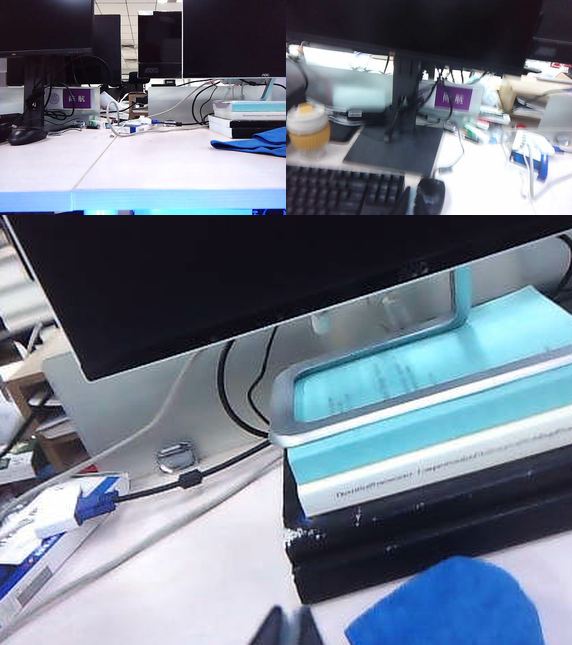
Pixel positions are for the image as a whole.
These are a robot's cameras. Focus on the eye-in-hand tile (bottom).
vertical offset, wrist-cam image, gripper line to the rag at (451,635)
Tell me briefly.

Approximately 9.5 in down.

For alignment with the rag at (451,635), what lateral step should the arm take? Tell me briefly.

Around 2.6 in right.

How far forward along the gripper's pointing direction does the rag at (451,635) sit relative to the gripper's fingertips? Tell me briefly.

Around 6.8 in to go.

